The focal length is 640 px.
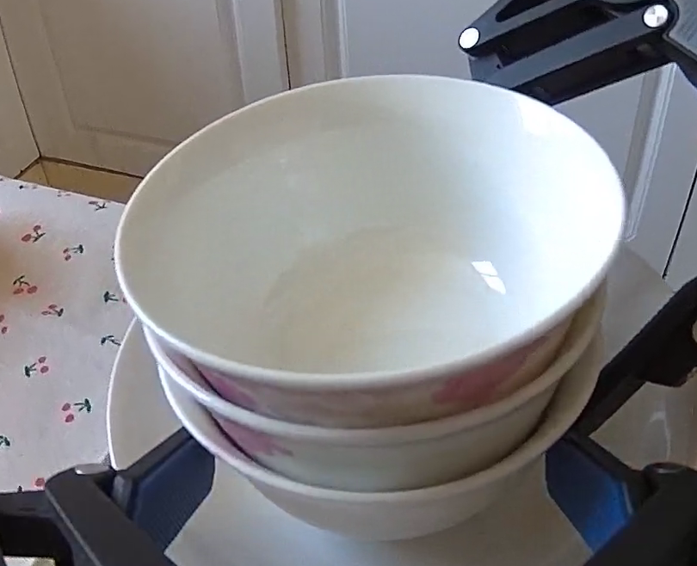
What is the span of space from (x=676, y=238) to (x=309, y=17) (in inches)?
23.71

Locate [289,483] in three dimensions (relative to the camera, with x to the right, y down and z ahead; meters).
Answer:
(-0.011, 0.037, 0.114)

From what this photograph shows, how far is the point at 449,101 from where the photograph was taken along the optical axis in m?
0.161

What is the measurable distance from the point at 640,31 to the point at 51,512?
7.07 inches

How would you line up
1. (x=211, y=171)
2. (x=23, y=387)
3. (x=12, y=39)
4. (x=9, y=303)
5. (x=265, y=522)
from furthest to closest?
(x=12, y=39), (x=9, y=303), (x=23, y=387), (x=265, y=522), (x=211, y=171)

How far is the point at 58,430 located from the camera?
0.229 m

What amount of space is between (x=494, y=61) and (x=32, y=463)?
0.221 m

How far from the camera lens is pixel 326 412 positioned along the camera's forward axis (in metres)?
0.102

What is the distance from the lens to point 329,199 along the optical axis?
6.62 inches

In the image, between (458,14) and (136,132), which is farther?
(136,132)

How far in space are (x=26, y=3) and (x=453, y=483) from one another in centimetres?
121.0

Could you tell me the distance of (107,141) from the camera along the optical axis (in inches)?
45.58

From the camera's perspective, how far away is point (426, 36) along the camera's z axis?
78.4cm

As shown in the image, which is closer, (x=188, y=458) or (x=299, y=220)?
(x=188, y=458)

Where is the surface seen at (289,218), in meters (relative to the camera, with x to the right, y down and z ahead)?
(-0.015, -0.016, 0.163)

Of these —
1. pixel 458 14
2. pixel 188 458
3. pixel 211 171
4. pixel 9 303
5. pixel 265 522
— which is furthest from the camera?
pixel 458 14

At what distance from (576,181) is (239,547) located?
138 millimetres

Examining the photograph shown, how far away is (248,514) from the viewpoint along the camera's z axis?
0.187 meters

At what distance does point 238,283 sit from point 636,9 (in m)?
0.136

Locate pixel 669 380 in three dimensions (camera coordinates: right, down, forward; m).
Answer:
(0.078, 0.024, 0.141)

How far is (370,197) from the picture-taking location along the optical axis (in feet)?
0.559

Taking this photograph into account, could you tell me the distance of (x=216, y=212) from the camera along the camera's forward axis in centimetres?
14.9

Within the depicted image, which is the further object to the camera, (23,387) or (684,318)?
(23,387)
